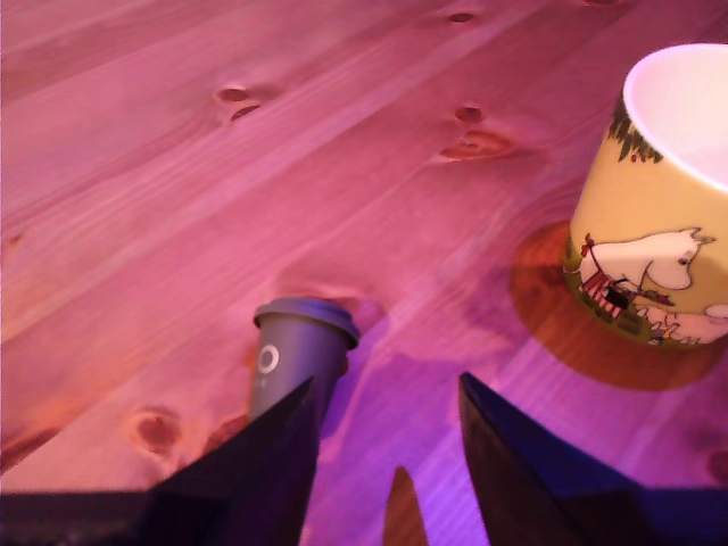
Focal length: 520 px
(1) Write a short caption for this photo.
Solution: A dark gripper reaches towards a small grey lidded cup on a wooden table, with a yellow cartoon cup nearby.
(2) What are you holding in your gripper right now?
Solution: The gripper isn't holding anything; its fingers are open with nothing between them.
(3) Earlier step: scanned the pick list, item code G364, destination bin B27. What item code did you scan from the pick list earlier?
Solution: G364
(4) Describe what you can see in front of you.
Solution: A knotty wooden surface is lit in pink and purple light. A small grey object shaped like a lidded takeaway coffee cup is near the gripper's left finger, and a larger yellow cup with white cartoon characters on it stands at the right edge. Two dark gripper fingers reach in from the bottom.
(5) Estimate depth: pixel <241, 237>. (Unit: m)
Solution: 0.225m
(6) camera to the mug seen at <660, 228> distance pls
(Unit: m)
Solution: 0.156m
